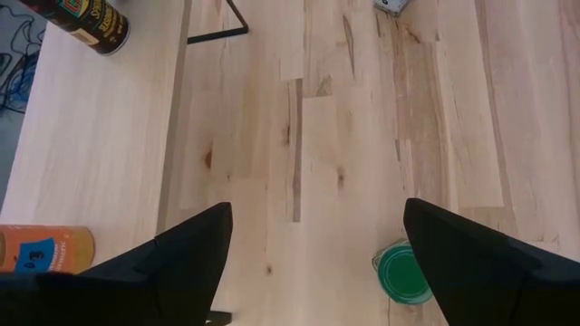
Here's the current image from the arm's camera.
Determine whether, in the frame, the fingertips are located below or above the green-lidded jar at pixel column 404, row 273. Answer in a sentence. The fingertips appear above the green-lidded jar at pixel column 404, row 273 in the frame.
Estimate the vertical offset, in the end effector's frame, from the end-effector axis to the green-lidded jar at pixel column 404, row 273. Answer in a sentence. Jog 3.9 in down.
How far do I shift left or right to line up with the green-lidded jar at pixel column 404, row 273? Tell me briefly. 3.0 in to the right, approximately.
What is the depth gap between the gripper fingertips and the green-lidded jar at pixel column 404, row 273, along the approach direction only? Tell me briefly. 3.4 in.
